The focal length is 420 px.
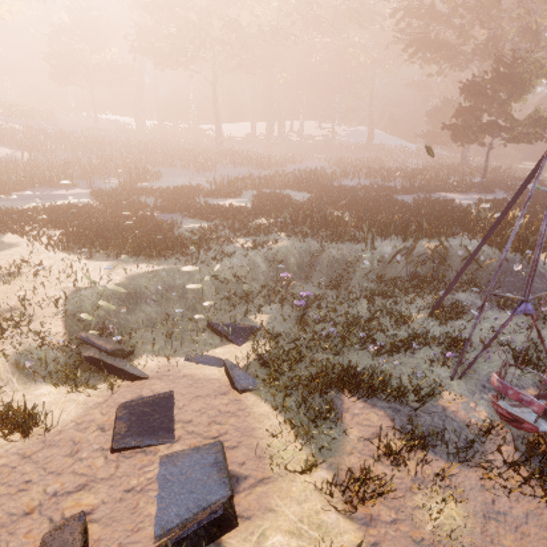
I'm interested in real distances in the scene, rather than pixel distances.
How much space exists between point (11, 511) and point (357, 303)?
9.72 meters

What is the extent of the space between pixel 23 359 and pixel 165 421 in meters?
3.91

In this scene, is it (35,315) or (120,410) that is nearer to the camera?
(120,410)

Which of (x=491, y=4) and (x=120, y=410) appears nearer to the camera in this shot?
(x=120, y=410)

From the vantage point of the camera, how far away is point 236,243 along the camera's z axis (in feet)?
55.4

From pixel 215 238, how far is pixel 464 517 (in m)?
13.6

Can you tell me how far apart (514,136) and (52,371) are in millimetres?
31745

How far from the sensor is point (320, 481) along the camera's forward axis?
6.45 metres

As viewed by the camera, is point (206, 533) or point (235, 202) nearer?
point (206, 533)

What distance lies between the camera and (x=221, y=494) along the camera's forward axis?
6.13 m

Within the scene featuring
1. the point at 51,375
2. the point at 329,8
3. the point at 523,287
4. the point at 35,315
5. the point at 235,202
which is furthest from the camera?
the point at 329,8

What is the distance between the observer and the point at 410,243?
16.9 metres

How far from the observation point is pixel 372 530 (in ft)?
18.2

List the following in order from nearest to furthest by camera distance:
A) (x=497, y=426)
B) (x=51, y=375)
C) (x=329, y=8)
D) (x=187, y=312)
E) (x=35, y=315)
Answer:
(x=497, y=426)
(x=51, y=375)
(x=35, y=315)
(x=187, y=312)
(x=329, y=8)

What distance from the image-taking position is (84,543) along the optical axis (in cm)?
535

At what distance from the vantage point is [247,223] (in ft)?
65.7

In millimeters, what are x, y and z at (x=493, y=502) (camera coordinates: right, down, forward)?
(3519, 3669, 6191)

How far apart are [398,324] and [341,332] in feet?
6.71

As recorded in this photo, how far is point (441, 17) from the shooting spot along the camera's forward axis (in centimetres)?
3866

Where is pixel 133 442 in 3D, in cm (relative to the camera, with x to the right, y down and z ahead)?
(-244, 301, 734)

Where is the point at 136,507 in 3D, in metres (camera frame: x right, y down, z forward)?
(-2.02, 3.48, 6.06)

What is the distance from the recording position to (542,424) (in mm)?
7634

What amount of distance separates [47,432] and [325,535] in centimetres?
534
